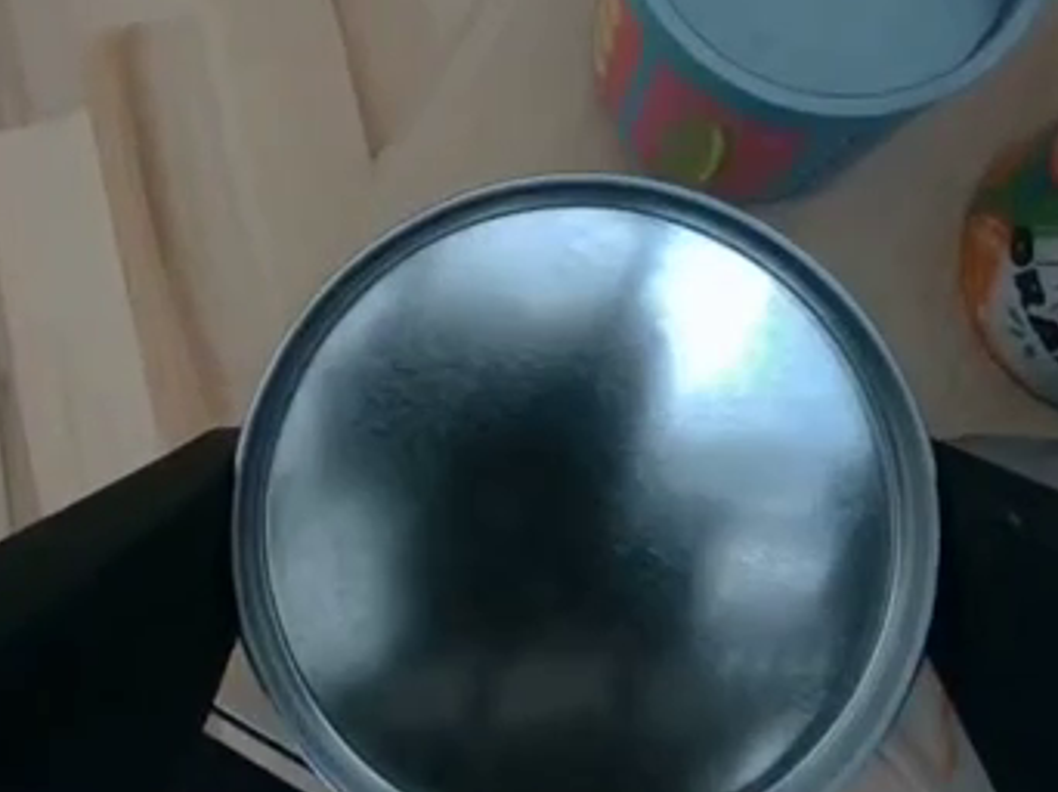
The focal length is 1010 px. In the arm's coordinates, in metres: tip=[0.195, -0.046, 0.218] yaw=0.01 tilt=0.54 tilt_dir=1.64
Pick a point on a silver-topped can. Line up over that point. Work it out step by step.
Silver-topped can: pixel (583, 508)
Going straight down, the gripper lands at: (593, 490)
Error right in the image ≈ -0.002 m
Error up in the image ≈ -0.002 m
Image right, in the arm's axes = (cos(yaw), sin(yaw)) = (cos(0.01), sin(0.01)) = (1.000, 0.010)
Image up, in the arm's axes = (-sin(yaw), cos(yaw)) = (-0.010, 1.000)
Move = error right · image right + error up · image up = -0.002 · (1.000, 0.010) + (-0.002) · (-0.010, 1.000) = (-0.002, -0.002) m
Goal = tip + move = (0.195, -0.046) + (-0.002, -0.002) = (0.193, -0.048) m
Length of the move = √((-0.002)² + (-0.002)²) = 0.003 m
Lined up to begin with (within 0.02 m)? 0.003 < 0.02, so yes
